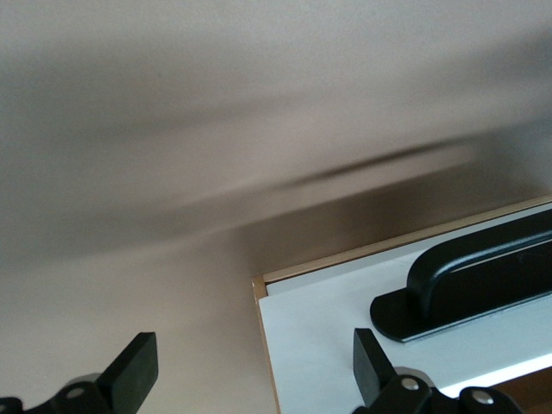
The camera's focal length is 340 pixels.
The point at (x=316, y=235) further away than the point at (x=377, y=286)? Yep.
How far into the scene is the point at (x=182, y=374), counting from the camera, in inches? 15.3 inches.
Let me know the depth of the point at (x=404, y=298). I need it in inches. 8.9 inches.
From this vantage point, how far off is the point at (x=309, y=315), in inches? 9.9 inches.
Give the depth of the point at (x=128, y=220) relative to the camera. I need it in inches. 11.0 inches.
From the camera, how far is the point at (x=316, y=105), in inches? 10.5 inches.
